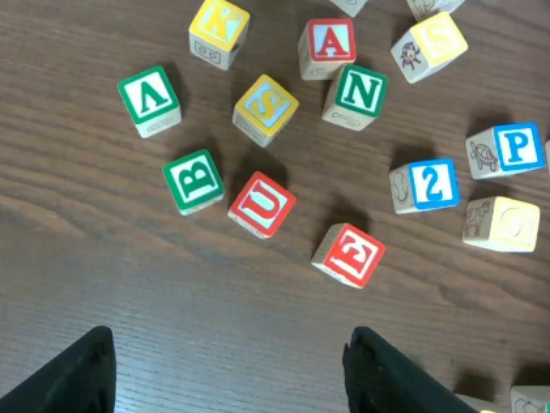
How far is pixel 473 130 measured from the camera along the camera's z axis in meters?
0.32

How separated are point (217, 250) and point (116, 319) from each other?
79 millimetres

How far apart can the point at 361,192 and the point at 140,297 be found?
16.4cm

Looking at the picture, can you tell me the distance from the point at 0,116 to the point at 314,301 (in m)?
0.24

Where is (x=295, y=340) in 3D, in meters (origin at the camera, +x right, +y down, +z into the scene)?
(0.013, 0.088, 0.283)

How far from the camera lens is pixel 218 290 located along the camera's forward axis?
0.911 ft

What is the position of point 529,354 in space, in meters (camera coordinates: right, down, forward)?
(0.172, 0.101, 0.308)

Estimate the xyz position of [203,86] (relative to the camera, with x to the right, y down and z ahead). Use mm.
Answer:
(-50, -83, 290)

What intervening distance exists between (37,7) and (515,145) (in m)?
0.34

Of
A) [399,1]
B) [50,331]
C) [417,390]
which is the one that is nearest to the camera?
[417,390]

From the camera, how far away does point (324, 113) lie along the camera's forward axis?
0.29 m

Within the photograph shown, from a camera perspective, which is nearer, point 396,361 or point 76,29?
point 396,361

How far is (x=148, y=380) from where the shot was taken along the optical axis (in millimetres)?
264

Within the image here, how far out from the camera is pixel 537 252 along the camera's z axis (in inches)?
12.50

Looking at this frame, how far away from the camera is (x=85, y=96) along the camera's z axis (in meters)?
0.28

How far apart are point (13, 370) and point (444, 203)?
0.29m

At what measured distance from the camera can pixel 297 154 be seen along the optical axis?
0.30m

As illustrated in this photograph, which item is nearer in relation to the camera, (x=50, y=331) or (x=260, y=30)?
(x=50, y=331)

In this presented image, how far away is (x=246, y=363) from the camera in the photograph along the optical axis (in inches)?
10.86

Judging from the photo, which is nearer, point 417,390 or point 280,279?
point 417,390

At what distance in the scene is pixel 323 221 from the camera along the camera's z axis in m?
0.29

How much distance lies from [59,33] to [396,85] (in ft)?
0.79

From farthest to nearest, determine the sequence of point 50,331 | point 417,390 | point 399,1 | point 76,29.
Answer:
1. point 399,1
2. point 76,29
3. point 50,331
4. point 417,390
